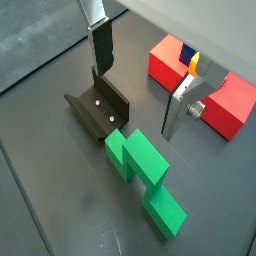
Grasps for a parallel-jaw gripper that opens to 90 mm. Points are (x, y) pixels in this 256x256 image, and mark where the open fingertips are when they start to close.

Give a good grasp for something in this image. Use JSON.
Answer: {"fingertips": [[121, 186], [159, 145]]}

